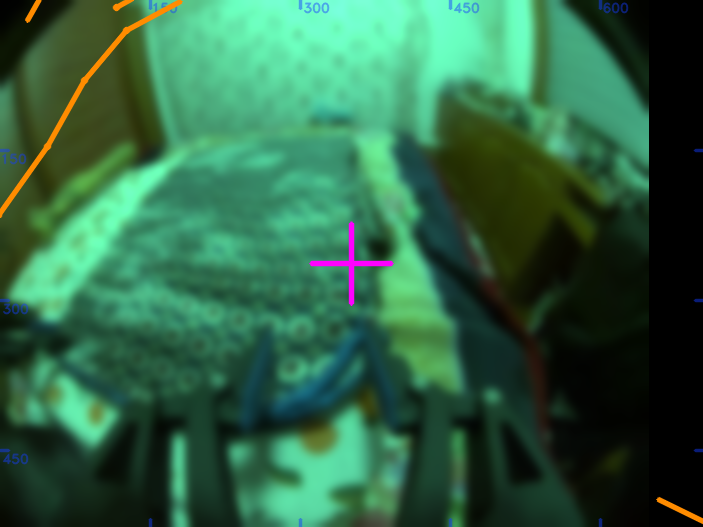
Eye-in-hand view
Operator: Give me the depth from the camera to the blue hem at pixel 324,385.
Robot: Looks like 12cm.
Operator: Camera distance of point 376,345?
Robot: It's roughly 10cm from the lens.
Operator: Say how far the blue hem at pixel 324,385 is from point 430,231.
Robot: I'd say 61cm.
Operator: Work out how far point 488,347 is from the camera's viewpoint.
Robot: Somewhere near 38cm.
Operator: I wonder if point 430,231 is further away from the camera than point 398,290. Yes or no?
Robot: yes
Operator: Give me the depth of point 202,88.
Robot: Looks like 160cm.
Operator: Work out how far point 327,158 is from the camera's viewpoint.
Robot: The camera is 26cm from point 327,158.
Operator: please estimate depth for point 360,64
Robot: Looks like 147cm.
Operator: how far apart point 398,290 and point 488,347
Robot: The distance is about 23cm.
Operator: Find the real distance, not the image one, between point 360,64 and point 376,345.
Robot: Just about 216cm.
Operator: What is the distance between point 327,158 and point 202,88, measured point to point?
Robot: It's about 223cm.
